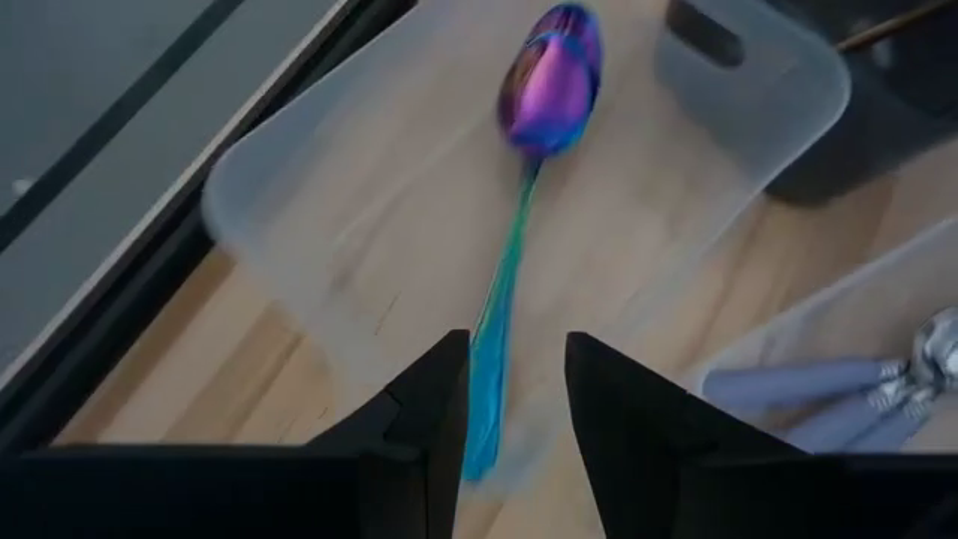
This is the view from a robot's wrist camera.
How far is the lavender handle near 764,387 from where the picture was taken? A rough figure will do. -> Maybe 20 cm.
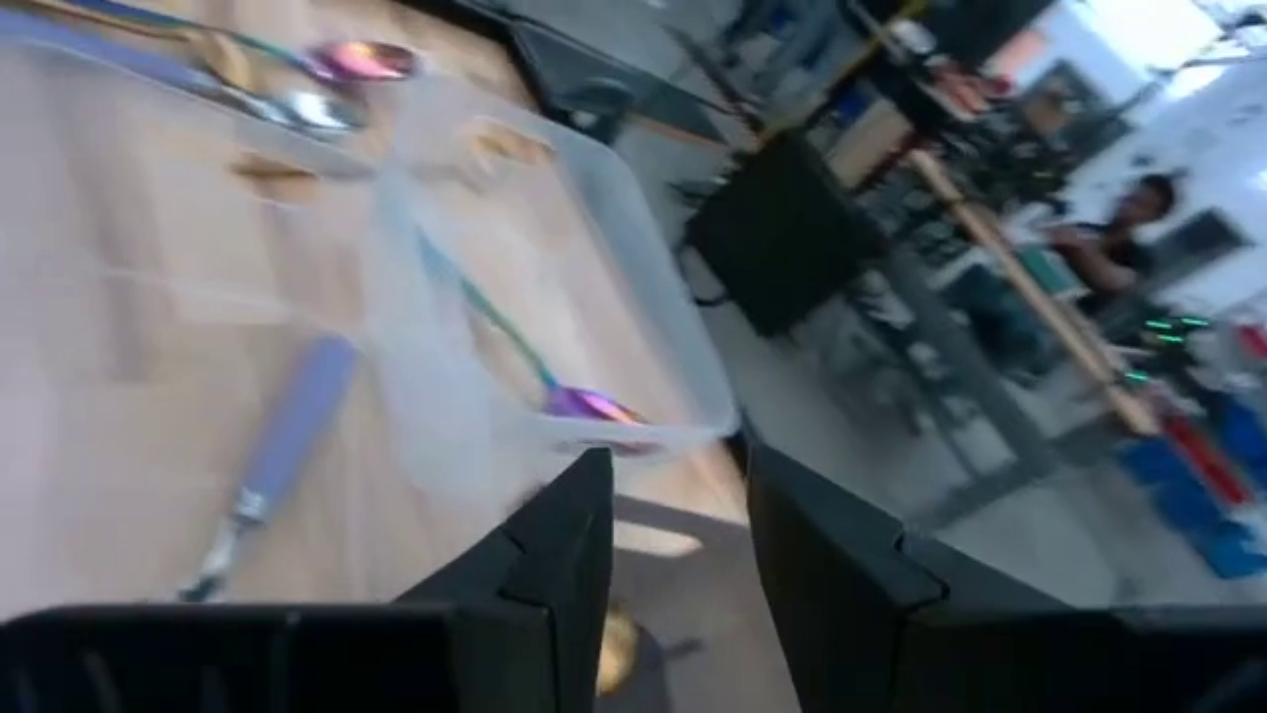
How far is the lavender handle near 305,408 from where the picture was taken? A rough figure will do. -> Maybe 25 cm.
